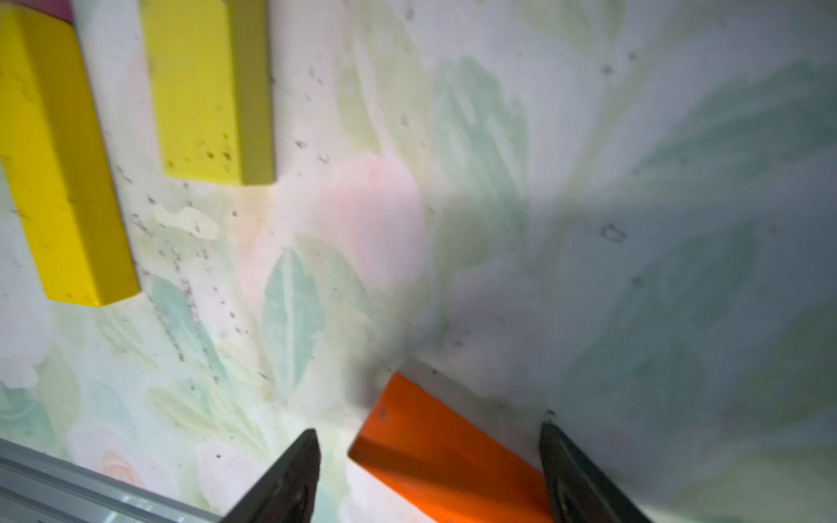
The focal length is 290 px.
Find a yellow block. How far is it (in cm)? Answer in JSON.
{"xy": [205, 37], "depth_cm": 7.5}
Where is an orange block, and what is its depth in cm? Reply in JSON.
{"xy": [451, 471], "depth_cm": 9.1}
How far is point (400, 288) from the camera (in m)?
0.094
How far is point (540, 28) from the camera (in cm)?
6.9
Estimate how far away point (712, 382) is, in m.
0.079
